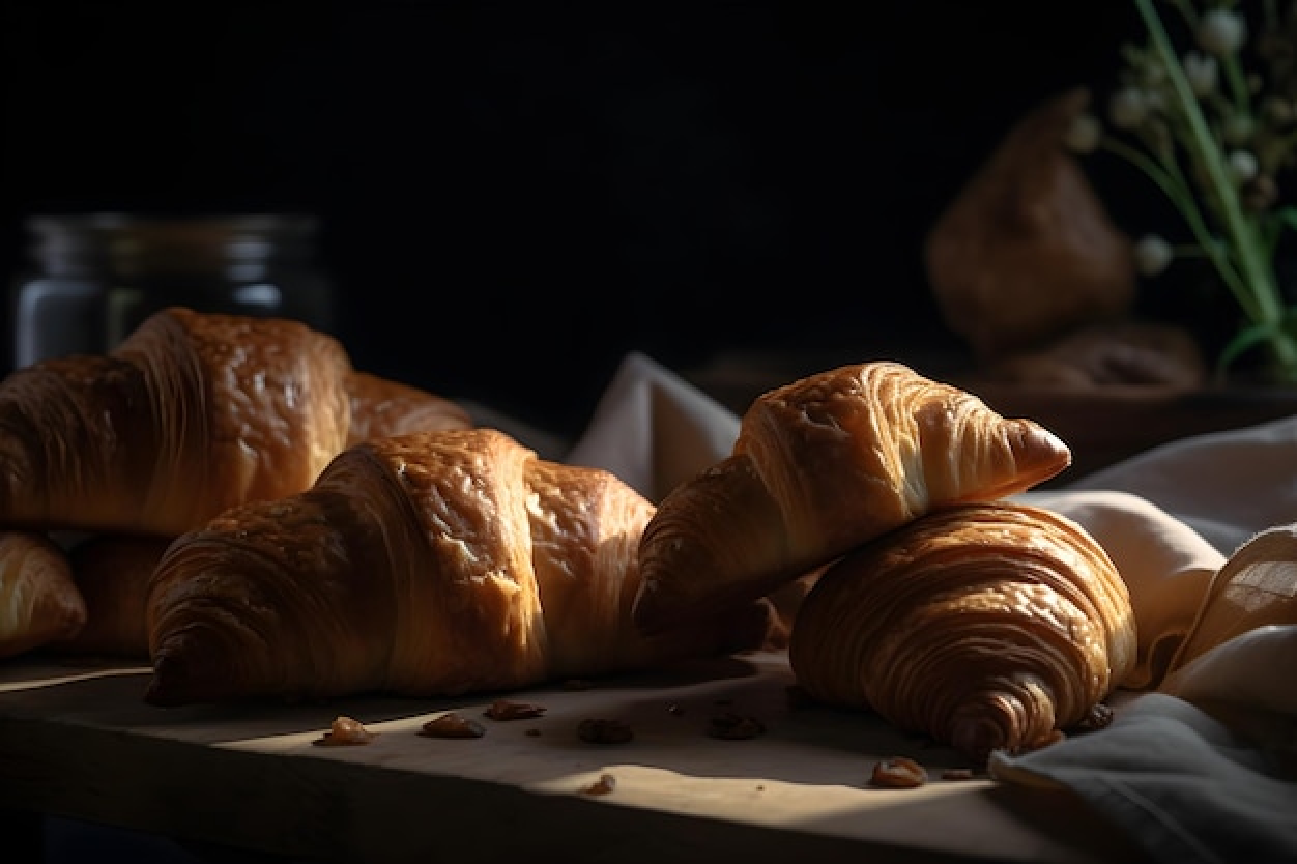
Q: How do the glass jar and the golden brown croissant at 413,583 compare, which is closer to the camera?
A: the golden brown croissant
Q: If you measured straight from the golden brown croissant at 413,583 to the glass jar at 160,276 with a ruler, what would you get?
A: ~214 mm
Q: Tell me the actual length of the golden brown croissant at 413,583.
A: ~141 mm
